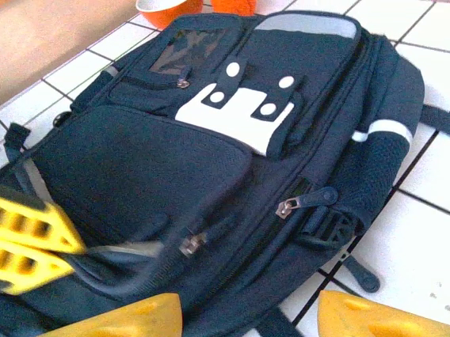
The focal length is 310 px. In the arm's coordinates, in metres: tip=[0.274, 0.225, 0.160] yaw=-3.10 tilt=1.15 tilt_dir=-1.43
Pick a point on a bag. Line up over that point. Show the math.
Bag: at (226, 158)
Spot straight below the gripper: below the image
Error right in the image ≈ -0.030 m
Error up in the image ≈ 0.141 m
Image right, in the arm's axes = (cos(yaw), sin(yaw)) = (cos(-3.10), sin(-3.10)) = (-0.999, -0.042)
Image up, in the arm's axes = (-sin(yaw), cos(yaw)) = (0.042, -0.999)
Move = error right × image right + error up × image up = -0.030 × (-0.999, -0.042) + 0.141 × (0.042, -0.999) = (0.036, -0.140) m
New position = tip + move = (0.274, 0.225) + (0.036, -0.140) = (0.310, 0.085) m
Length of the move = √(0.036² + (-0.140)²) = 0.145 m
Already lined up (within 0.02 m)? 0.145 ≥ 0.02, so no
